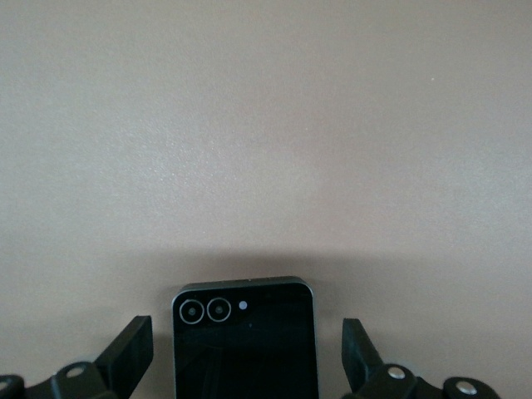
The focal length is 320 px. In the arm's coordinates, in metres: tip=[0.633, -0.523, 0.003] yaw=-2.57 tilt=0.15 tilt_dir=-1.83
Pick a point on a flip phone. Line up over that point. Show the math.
Flip phone: at (247, 347)
Spot straight below the gripper: (248, 324)
Gap right in the image ~ -0.002 m
Gap up in the image ~ -0.007 m
Image right, in the arm's axes = (cos(yaw), sin(yaw)) = (cos(-2.57), sin(-2.57)) = (-0.841, -0.541)
Image up, in the arm's axes = (-sin(yaw), cos(yaw)) = (0.541, -0.841)
Move = gap right * image right + gap up * image up = -0.002 * (-0.841, -0.541) + (-0.007) * (0.541, -0.841) = (-0.002, 0.007) m
Goal = tip + move = (0.633, -0.523) + (-0.002, 0.007) = (0.631, -0.516) m
Length of the move = sqrt((-0.002)**2 + 0.007**2) = 0.007 m
Already lined up (within 0.02 m)? 0.007 < 0.02, so yes
